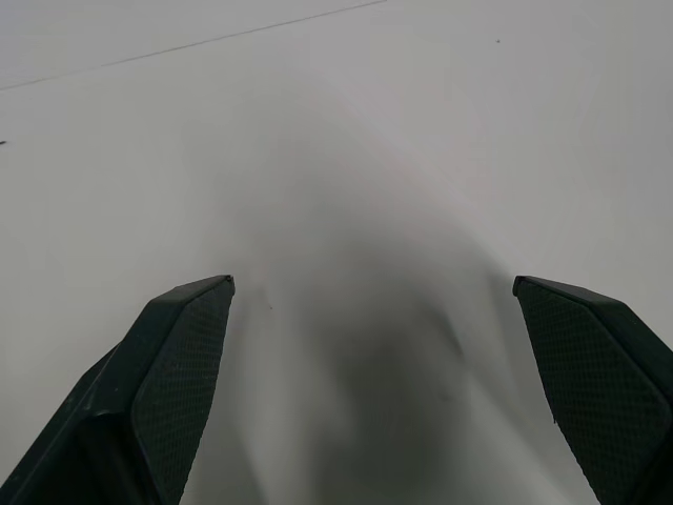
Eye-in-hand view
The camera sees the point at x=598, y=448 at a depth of 7cm.
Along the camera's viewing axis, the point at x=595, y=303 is 7cm out.
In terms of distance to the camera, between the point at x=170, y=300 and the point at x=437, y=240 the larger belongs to the point at x=437, y=240.
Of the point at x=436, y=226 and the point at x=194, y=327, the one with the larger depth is the point at x=436, y=226.
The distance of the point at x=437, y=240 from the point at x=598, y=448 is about 7cm.
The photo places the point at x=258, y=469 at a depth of 10cm.
